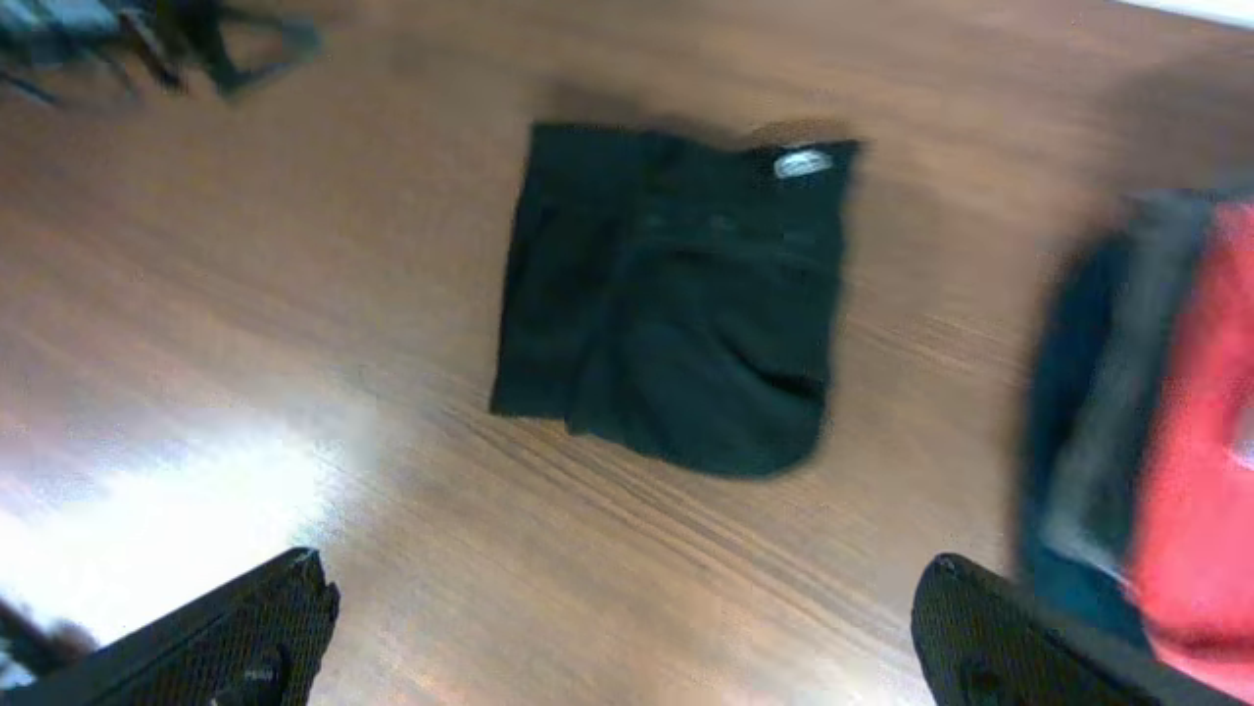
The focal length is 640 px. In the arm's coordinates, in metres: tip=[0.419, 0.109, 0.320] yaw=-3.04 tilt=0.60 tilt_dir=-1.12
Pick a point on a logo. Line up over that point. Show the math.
Logo: at (798, 161)
Where the gripper would land: (738, 474)
Gap right in the picture ≈ 0.041 m
Gap up in the picture ≈ 0.189 m
Picture right, in the arm's axes = (cos(yaw), sin(yaw)) = (cos(-3.04), sin(-3.04)) = (-0.995, -0.101)
Picture up, in the arm's axes = (-sin(yaw), cos(yaw)) = (0.101, -0.995)
Move = gap right · picture right + gap up · picture up = 0.041 · (-0.995, -0.101) + 0.189 · (0.101, -0.995) = (-0.022, -0.192) m
Goal = tip + move = (0.419, 0.109) + (-0.022, -0.192) = (0.397, -0.083) m
Length of the move = √((-0.022)² + (-0.192)²) = 0.193 m
Already lined up (within 0.02 m)? 0.193 ≥ 0.02, so no
